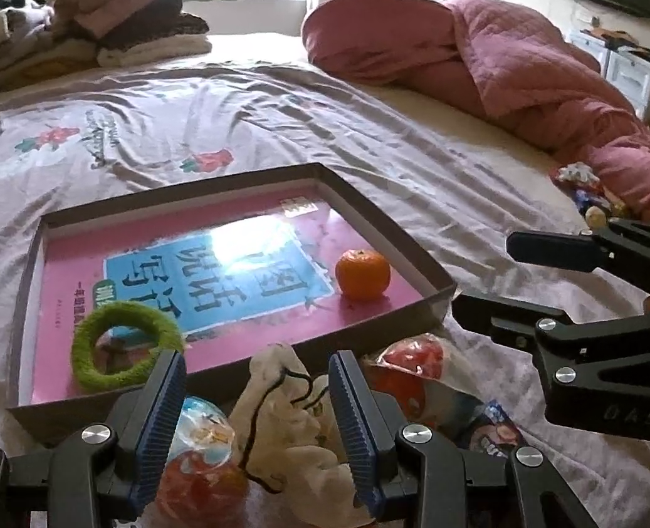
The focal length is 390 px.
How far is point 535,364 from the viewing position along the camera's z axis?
4.98 inches

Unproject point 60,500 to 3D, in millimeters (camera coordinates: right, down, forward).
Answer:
(-46, 44, 48)

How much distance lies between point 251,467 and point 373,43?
91.4cm

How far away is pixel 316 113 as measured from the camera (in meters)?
0.609

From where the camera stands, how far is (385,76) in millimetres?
827

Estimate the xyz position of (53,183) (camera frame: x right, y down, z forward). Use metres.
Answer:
(-0.329, -0.100, 0.383)

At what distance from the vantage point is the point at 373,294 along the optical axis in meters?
0.280

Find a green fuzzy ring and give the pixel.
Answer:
(85, 351)

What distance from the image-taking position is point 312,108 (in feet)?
2.100

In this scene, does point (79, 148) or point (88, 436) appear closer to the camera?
point (88, 436)

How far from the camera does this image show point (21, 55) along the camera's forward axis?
79.3 centimetres

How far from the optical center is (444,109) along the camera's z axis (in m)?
0.768

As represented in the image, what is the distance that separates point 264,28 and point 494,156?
2645 millimetres

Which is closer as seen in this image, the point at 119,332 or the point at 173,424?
the point at 173,424

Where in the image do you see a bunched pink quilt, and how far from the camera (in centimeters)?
(518,67), 62.3 centimeters

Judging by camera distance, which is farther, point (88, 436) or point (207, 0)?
point (207, 0)

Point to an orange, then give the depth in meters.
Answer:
[363,273], 0.274 meters

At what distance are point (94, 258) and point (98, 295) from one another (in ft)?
0.168

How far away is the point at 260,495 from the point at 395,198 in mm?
341

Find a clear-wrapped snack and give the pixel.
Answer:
[199,462]

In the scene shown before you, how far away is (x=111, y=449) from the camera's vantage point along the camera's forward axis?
6.8 centimetres

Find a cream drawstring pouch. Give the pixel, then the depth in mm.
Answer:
[291, 418], 134 mm

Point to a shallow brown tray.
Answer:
(23,319)
